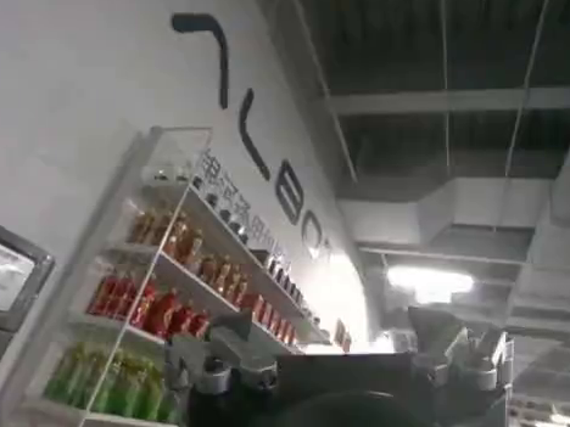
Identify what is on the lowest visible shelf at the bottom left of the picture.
It holds a row of green packages or bottles.
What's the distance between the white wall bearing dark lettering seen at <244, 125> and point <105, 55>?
126 centimetres
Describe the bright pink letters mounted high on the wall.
The large letters high on the wall are dark grey or black, not pink.
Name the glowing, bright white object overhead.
a ceiling light
